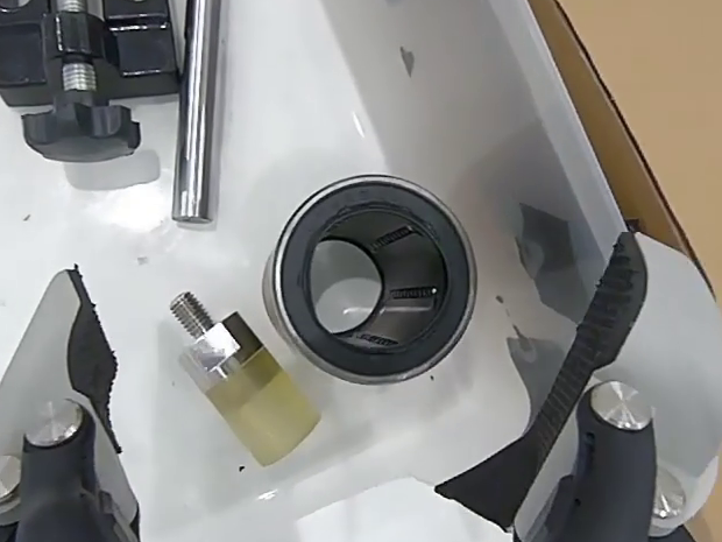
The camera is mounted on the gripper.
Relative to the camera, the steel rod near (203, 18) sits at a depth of 19 centimeters.
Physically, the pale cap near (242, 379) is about 6 centimeters in length.
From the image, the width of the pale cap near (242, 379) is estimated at 2 centimeters.
